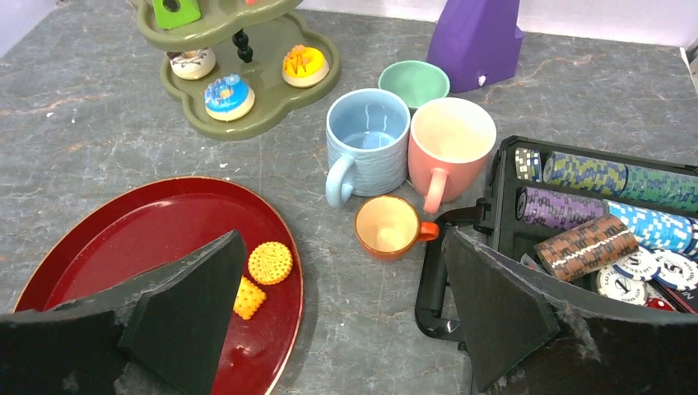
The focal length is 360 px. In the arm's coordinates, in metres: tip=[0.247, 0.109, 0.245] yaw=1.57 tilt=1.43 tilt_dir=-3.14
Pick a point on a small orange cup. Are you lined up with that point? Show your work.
Small orange cup: at (388, 226)
Where the gripper would land, going straight down: (363, 339)
Error right in the picture ≈ 0.029 m
Error up in the picture ≈ 0.097 m
Picture right, in the arm's axes = (cos(yaw), sin(yaw)) = (cos(1.57), sin(1.57)) = (0.001, 1.000)
Picture up, in the arm's axes = (-sin(yaw), cos(yaw)) = (-1.000, 0.001)
Move = error right × picture right + error up × picture up = 0.029 × (0.001, 1.000) + 0.097 × (-1.000, 0.001) = (-0.097, 0.029) m
Goal = tip + move = (0.247, 0.109) + (-0.097, 0.029) = (0.150, 0.138) m
Length of the move = √((-0.097)² + 0.029²) = 0.101 m
Lined up (within 0.02 m)? 0.101 ≥ 0.02, so no
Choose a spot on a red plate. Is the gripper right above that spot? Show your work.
Red plate: at (140, 239)
Where the gripper would land, going straight down: (363, 339)
Error right in the picture ≈ -0.263 m
Error up in the picture ≈ 0.115 m
Picture right, in the arm's axes = (cos(yaw), sin(yaw)) = (cos(1.57), sin(1.57)) = (0.001, 1.000)
Picture up, in the arm's axes = (-sin(yaw), cos(yaw)) = (-1.000, 0.001)
Move = error right × picture right + error up × picture up = -0.263 × (0.001, 1.000) + 0.115 × (-1.000, 0.001) = (-0.115, -0.263) m
Goal = tip + move = (0.247, 0.109) + (-0.115, -0.263) = (0.132, -0.154) m
Length of the move = √((-0.115)² + (-0.263)²) = 0.287 m
Lined up (within 0.02 m)? 0.287 ≥ 0.02, so no
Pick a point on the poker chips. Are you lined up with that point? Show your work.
Poker chips: at (609, 173)
Where the gripper would land, going straight down: (363, 339)
Error right in the picture ≈ 0.252 m
Error up in the picture ≈ 0.140 m
Picture right, in the arm's axes = (cos(yaw), sin(yaw)) = (cos(1.57), sin(1.57)) = (0.001, 1.000)
Picture up, in the arm's axes = (-sin(yaw), cos(yaw)) = (-1.000, 0.001)
Move = error right × picture right + error up × picture up = 0.252 × (0.001, 1.000) + 0.140 × (-1.000, 0.001) = (-0.140, 0.252) m
Goal = tip + move = (0.247, 0.109) + (-0.140, 0.252) = (0.107, 0.361) m
Length of the move = √((-0.140)² + 0.252²) = 0.288 m
Lined up (within 0.02 m)? 0.288 ≥ 0.02, so no
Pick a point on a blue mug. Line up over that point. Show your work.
Blue mug: at (365, 136)
Where the gripper would land, going straight down: (363, 339)
Error right in the picture ≈ 0.010 m
Error up in the picture ≈ 0.236 m
Picture right, in the arm's axes = (cos(yaw), sin(yaw)) = (cos(1.57), sin(1.57)) = (0.001, 1.000)
Picture up, in the arm's axes = (-sin(yaw), cos(yaw)) = (-1.000, 0.001)
Move = error right × picture right + error up × picture up = 0.010 × (0.001, 1.000) + 0.236 × (-1.000, 0.001) = (-0.236, 0.010) m
Goal = tip + move = (0.247, 0.109) + (-0.236, 0.010) = (0.011, 0.119) m
Length of the move = √((-0.236)² + 0.010²) = 0.236 m
Lined up before the move (within 0.02 m)? 0.236 ≥ 0.02, so no
